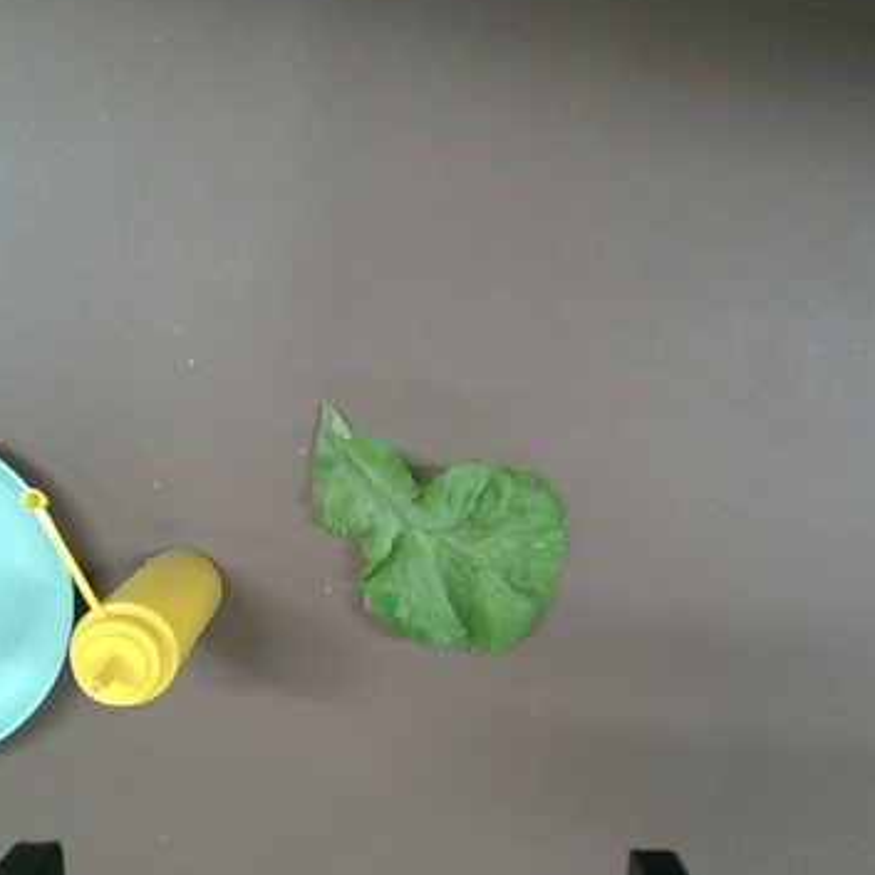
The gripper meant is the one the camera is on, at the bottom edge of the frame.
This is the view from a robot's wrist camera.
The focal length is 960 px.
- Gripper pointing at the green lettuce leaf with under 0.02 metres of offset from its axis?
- No
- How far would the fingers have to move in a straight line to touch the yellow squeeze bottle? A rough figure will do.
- 0.27 metres
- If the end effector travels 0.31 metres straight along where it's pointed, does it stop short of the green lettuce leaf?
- Yes
